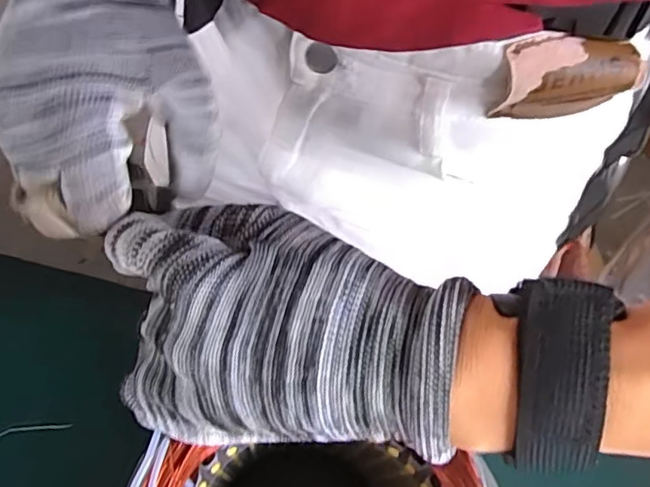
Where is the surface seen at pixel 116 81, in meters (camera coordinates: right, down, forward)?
(-0.076, -0.059, 0.200)

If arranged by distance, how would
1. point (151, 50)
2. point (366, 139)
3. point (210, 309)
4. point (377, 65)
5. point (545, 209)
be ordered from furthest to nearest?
point (545, 209) → point (366, 139) → point (377, 65) → point (151, 50) → point (210, 309)

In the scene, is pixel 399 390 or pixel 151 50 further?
pixel 151 50

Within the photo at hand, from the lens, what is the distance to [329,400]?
7.30 inches

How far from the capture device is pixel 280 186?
389mm

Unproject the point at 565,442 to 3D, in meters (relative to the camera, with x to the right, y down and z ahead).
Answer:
(0.067, 0.055, 0.172)

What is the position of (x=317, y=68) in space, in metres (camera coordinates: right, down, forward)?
(-0.005, -0.091, 0.295)

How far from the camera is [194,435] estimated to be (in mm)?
204

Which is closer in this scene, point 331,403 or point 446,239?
point 331,403

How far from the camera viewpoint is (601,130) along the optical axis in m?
0.334

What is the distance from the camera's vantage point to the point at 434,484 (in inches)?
9.42

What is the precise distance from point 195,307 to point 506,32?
17.4 centimetres

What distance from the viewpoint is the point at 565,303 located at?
169mm

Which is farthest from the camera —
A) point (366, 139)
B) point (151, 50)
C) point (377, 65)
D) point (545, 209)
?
point (545, 209)

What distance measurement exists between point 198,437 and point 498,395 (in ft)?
0.336

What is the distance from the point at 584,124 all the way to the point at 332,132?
0.139 meters

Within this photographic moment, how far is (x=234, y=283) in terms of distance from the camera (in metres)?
0.179

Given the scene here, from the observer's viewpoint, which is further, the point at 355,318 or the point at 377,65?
the point at 377,65

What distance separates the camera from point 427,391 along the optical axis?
0.175 metres

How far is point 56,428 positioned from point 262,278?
0.266 meters

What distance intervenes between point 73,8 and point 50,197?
7.0 cm

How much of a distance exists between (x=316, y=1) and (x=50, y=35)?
120mm

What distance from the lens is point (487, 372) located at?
0.577 feet
